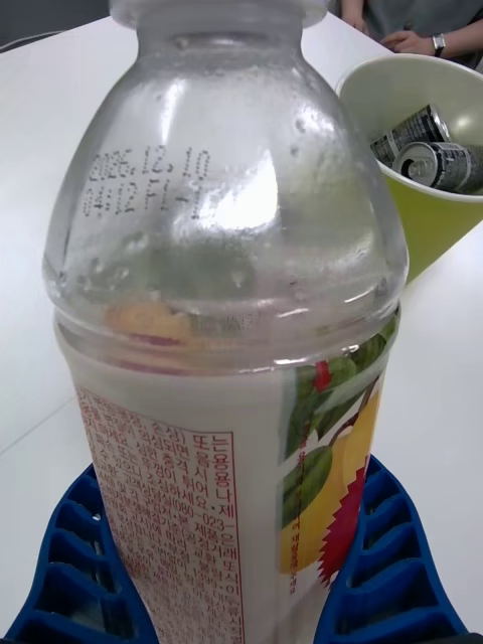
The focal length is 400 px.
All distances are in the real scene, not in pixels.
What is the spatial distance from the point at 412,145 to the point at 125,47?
2.034 ft

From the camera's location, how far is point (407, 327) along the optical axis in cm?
53.1

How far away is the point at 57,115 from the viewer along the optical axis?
638 mm

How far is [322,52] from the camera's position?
31.79 inches

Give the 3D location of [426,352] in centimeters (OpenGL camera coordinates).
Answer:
(24.4, -3.8, -51.6)

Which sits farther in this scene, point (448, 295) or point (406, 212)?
point (448, 295)

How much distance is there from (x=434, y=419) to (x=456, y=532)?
12.3 cm

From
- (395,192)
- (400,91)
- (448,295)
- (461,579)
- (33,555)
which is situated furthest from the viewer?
(448,295)

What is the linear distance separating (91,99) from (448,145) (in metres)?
0.57

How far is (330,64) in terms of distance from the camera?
791 mm

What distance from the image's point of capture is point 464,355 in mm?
519

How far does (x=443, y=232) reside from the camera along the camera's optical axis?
38.4cm

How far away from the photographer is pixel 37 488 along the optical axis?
1.313ft

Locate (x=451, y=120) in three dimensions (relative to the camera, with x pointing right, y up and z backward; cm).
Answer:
(24.1, 23.3, -44.7)

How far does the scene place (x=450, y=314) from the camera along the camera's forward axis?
54.6 centimetres

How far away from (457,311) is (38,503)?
0.56 meters

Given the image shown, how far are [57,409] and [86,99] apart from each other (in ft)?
1.73

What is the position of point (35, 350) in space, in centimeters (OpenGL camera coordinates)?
(-24.1, -3.1, -46.4)

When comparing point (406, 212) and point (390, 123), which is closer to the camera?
point (406, 212)

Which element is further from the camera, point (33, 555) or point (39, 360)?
point (39, 360)

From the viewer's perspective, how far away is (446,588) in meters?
0.40

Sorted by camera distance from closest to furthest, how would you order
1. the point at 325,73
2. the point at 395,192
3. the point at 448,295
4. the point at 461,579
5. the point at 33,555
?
1. the point at 395,192
2. the point at 33,555
3. the point at 461,579
4. the point at 448,295
5. the point at 325,73

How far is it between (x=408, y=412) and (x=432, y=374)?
0.06 meters
